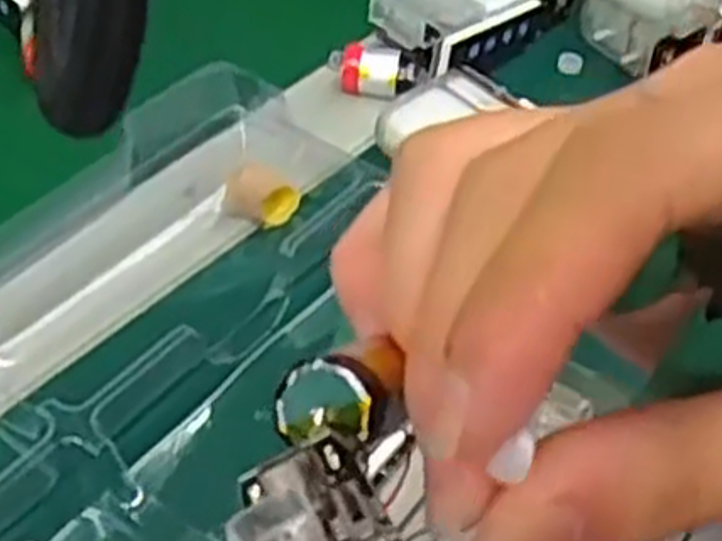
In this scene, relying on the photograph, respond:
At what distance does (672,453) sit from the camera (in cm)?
15.7

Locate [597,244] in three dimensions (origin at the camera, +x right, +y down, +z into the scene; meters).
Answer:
(0.031, -0.003, 0.143)

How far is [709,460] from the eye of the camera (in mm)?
158

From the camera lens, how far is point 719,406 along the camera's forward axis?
163mm

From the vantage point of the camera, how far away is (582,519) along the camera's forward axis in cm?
15.3

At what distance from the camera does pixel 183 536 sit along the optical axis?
270 millimetres

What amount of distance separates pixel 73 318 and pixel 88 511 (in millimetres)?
71

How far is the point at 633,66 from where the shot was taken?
0.40 m

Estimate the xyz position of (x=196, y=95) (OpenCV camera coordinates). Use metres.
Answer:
(-0.052, -0.056, 0.366)

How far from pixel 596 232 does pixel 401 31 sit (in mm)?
267

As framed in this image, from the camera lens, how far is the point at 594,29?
41.5 cm

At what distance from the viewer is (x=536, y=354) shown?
0.14 m

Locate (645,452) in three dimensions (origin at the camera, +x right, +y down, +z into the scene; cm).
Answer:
(4.0, 2.6, 15.6)

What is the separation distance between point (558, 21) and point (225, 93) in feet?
0.45

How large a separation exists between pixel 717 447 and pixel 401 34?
26.5cm

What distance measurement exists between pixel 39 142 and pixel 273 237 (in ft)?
1.54

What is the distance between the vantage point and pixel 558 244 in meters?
0.14
